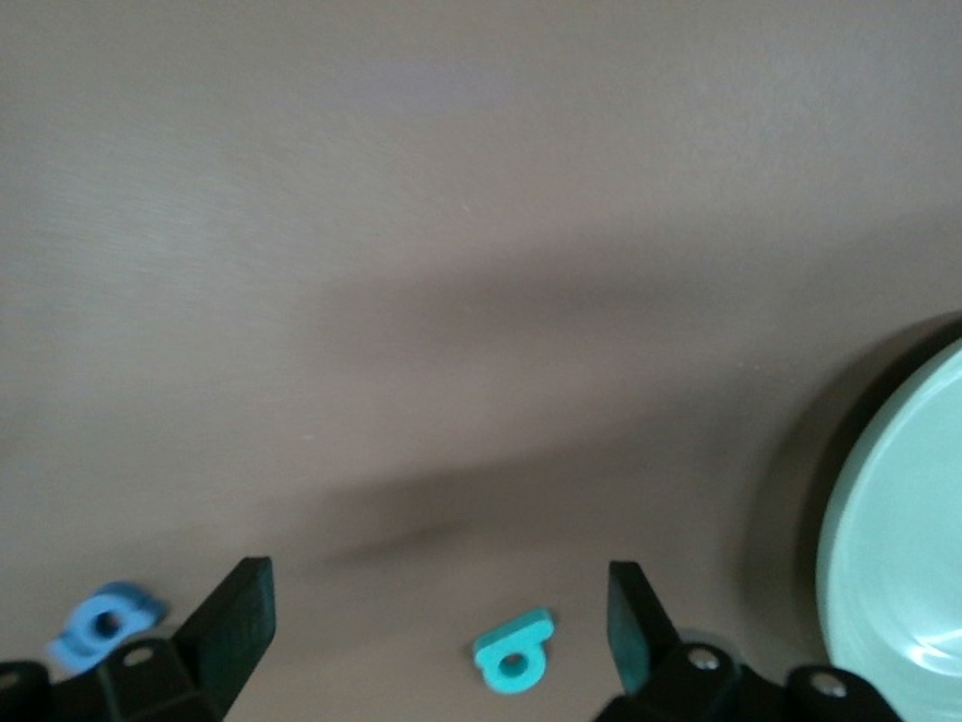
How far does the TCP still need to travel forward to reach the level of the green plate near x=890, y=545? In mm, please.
59 mm
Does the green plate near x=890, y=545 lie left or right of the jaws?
Right
